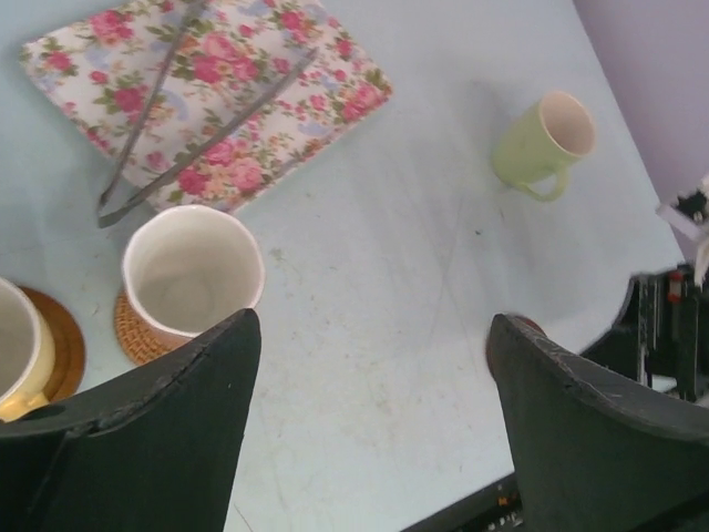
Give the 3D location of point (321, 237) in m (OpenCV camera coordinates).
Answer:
(-0.031, -0.028, 0.469)

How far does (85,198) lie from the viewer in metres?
0.399

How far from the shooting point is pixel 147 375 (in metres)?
0.098

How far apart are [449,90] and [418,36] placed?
82 millimetres

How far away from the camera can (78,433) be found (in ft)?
0.213

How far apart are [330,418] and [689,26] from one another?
0.740 metres

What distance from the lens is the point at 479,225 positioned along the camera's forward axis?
0.549m

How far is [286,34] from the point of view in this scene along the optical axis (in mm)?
520

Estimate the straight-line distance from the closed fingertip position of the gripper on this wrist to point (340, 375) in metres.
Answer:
0.298

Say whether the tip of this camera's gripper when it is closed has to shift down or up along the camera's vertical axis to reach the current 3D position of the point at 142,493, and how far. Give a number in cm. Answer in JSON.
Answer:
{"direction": "down", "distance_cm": 2.0}

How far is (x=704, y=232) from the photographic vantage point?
31.4cm

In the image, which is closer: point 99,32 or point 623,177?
point 99,32

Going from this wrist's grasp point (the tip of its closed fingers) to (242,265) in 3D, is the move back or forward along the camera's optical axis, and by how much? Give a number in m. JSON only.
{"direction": "forward", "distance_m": 0.188}

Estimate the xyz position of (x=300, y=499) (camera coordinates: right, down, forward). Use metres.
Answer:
(-0.044, 0.192, 0.392)

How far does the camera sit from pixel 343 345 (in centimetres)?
44.5

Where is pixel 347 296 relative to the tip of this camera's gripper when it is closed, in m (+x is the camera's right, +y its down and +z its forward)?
(-0.012, 0.011, 0.311)

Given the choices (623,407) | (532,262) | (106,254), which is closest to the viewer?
(623,407)

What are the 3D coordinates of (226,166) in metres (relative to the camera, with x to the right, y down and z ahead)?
(-0.118, -0.092, 0.450)

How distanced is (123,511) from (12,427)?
2.1cm

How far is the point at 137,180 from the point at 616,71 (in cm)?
75.7

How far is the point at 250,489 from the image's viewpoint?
38.1 cm

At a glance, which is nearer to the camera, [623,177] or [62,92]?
[62,92]

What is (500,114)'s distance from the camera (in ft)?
2.033

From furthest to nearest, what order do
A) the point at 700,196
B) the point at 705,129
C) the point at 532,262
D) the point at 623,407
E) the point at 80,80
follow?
the point at 705,129 → the point at 532,262 → the point at 80,80 → the point at 700,196 → the point at 623,407

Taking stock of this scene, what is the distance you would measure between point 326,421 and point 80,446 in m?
0.371

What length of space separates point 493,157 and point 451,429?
32.6 centimetres

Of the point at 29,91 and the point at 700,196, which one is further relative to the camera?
the point at 29,91
